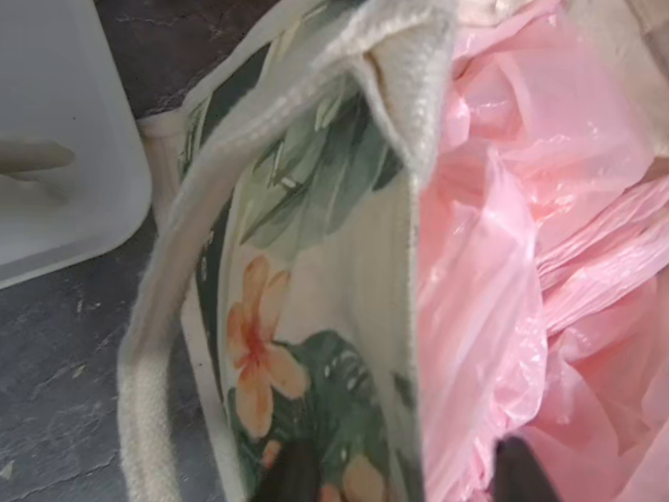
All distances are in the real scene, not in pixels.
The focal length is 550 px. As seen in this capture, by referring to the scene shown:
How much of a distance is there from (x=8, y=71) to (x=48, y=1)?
43 mm

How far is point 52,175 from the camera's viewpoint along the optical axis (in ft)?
0.931

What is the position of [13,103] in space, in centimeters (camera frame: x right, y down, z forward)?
(-15.7, -7.1, 28.7)

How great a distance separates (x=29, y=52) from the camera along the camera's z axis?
0.293 meters

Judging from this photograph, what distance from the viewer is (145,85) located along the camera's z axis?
325 mm

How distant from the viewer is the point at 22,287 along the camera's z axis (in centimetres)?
28.1

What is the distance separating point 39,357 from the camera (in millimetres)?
279

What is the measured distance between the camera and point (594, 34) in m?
0.207

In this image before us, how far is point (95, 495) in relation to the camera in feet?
0.922

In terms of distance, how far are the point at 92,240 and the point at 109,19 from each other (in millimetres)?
123

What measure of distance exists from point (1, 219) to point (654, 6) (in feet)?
1.001

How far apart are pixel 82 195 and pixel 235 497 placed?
0.174 m

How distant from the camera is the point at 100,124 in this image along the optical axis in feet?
0.990

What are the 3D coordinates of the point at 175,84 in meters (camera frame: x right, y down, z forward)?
(-0.093, -0.095, 0.333)

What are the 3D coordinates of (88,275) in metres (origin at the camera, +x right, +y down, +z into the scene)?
(-0.119, 0.008, 0.294)

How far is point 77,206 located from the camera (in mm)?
291
